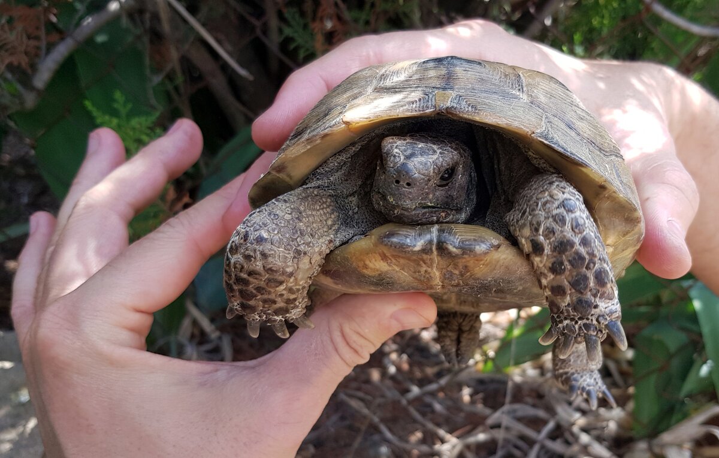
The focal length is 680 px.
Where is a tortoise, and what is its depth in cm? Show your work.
Pixel: (446, 208)
Endpoints: (250, 194), (641, 223)
Apparent size = sqrt((641 - 250)^2 + (223 - 194)^2) = 392 px
True size: about 12.0 cm
Depth = focal length * true size / apparent size = 680 * 12.0 / 392 = 20.8 cm
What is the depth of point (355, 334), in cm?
21.5
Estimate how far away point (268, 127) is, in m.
0.267
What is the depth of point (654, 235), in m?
0.215
